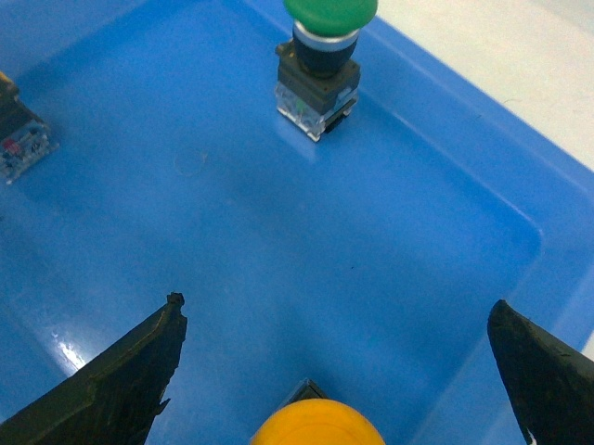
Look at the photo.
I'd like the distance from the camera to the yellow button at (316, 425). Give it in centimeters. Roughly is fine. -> It's 9 centimeters away.
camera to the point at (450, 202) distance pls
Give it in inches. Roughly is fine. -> Estimated at 8 inches.
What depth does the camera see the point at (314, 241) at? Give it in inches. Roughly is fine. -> About 7 inches.
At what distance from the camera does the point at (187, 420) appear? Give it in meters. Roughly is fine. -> Roughly 0.15 meters.
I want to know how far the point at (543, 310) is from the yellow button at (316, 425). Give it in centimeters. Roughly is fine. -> It comes to 13 centimeters.
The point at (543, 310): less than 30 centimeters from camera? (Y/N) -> Y
